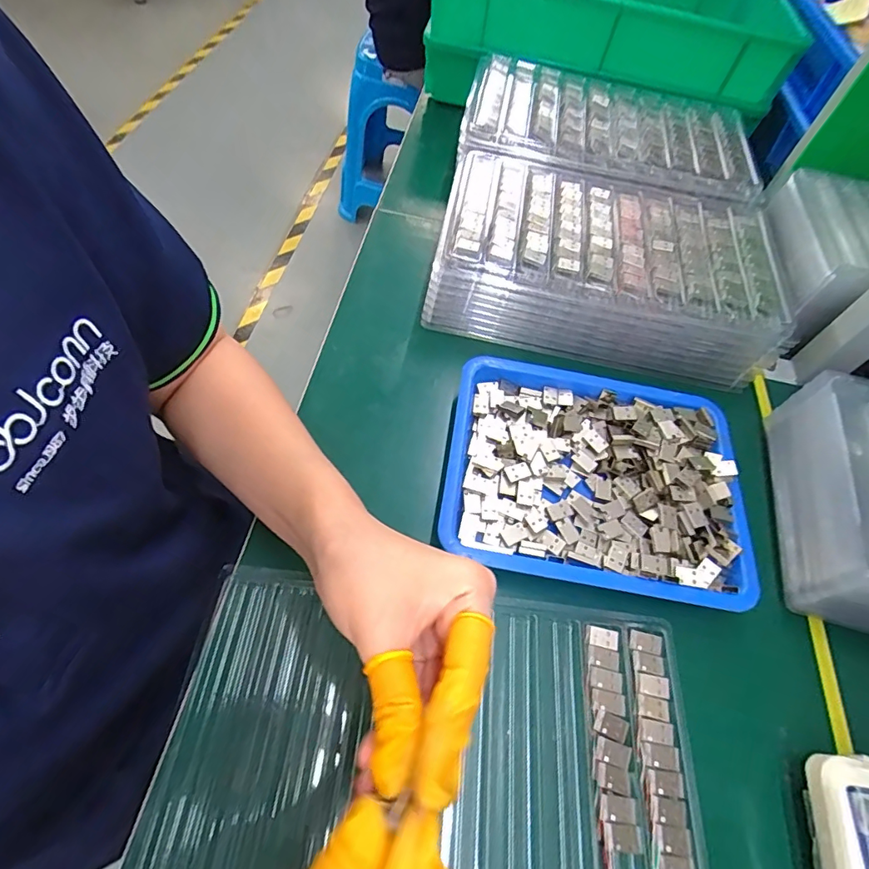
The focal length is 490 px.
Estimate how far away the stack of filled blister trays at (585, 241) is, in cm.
48.8
